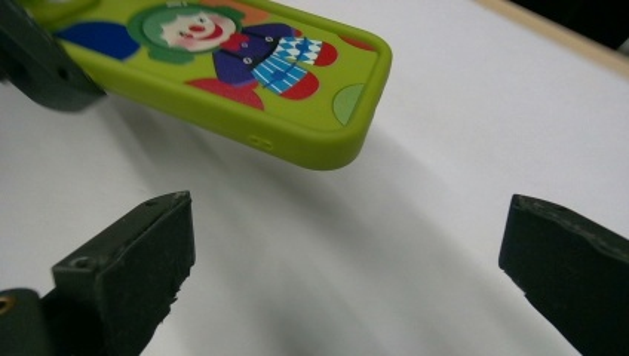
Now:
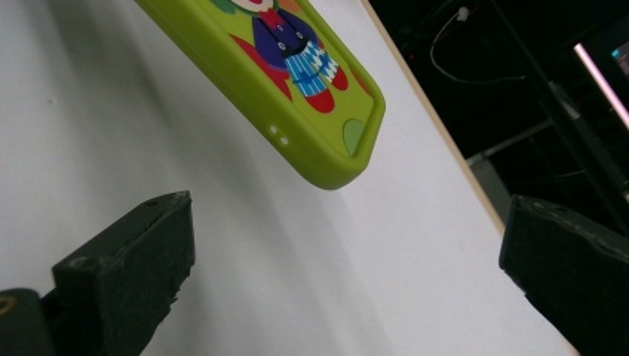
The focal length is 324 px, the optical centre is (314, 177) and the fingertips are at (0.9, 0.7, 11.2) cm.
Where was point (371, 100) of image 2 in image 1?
[374, 54]
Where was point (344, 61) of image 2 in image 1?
[331, 33]
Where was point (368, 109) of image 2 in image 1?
[369, 66]
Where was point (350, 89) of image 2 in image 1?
[342, 57]
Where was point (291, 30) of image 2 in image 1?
[258, 40]
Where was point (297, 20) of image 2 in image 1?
[265, 26]
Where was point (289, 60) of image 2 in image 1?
[257, 68]
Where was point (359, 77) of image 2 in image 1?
[354, 40]
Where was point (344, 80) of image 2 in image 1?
[333, 53]
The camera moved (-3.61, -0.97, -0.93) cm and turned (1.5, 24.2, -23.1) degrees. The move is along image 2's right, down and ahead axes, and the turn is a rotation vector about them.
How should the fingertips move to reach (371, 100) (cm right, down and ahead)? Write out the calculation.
In image 1: (374, 54)
Lens distortion: small
Corrected for the turn = (374, 54) rotated by (-1.5, -24.2, 23.1) degrees = (280, 71)
Shift in x = 280 - 371 = -91 px
Pixels from centre = 280 - 314 = -34 px
Depth = (focal length × move right - pixels from centre × move ahead) / shift = (324 × (-3.61) - (-34) × (-0.93)) / (-91) = (-1169.64 - 31.62) / (-91) = -1201.26 / (-91) = 13.2 cm
Right of the camera = (x - centre x) × depth / focal length = (371 - 314) × 13.2 / 324 = 2.3 cm
Down from the camera = (y - centre y) × depth / focal length = (100 - 177) × 13.2 / 324 = -3.1 cm
From the fingertips = (right, down, depth) - fingertips = (2.3, -3.1, 13.2) - (0.9, 0.7, 11.2) = (1.4, -3.8, 2.0) cm
If I closed now, would that point be between the fingertips? no
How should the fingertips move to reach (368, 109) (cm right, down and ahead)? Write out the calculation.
In image 1: (369, 66)
Lens distortion: small
Corrected for the turn = (369, 66) rotated by (-1.5, -24.2, 23.1) degrees = (271, 79)
Shift in x = 271 - 368 = -97 px
Pixels from centre = 271 - 314 = -43 px
Depth = (focal length × move right - pixels from centre × move ahead) / shift = (324 × (-3.61) - (-43) × (-0.93)) / (-97) = (-1169.64 - 39.99) / (-97) = -1209.63 / (-97) = 12.5 cm
Right of the camera = (x - centre x) × depth / focal length = (368 - 314) × 12.5 / 324 = 2.1 cm
Down from the camera = (y - centre y) × depth / focal length = (109 - 177) × 12.5 / 324 = -2.6 cm
From the fingertips = (right, down, depth) - fingertips = (2.1, -2.6, 12.5) - (0.9, 0.7, 11.2) = (1.2, -3.3, 1.3) cm
If I closed now, would that point be between the fingertips? no
